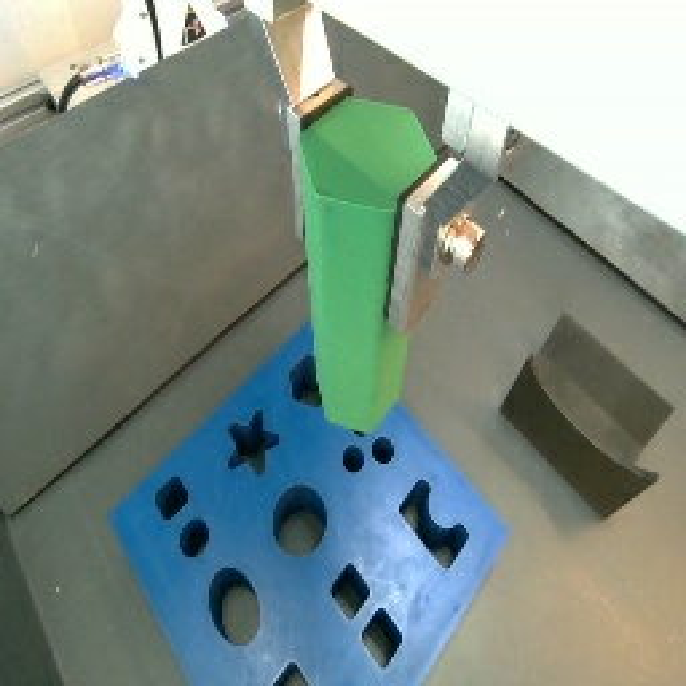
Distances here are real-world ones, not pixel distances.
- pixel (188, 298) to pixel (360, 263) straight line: 35.1 cm
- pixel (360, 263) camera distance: 12.7 cm
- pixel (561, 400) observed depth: 44.1 cm
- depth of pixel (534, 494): 40.1 cm
